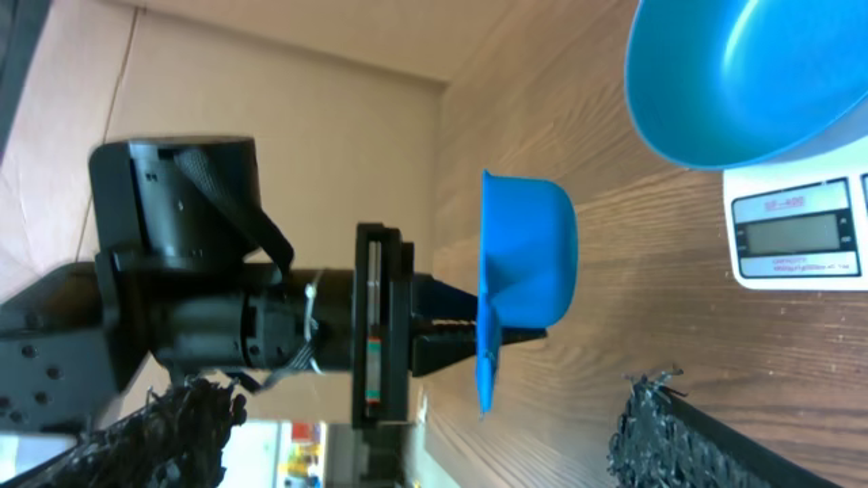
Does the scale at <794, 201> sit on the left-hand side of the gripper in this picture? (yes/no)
no

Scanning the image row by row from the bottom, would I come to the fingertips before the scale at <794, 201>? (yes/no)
Yes.

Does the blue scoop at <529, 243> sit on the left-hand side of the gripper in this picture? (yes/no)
no

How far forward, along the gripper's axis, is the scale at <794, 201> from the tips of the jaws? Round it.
Around 18cm forward.

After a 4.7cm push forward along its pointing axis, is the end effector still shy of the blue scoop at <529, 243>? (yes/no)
yes

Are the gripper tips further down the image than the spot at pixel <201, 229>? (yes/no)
Yes.

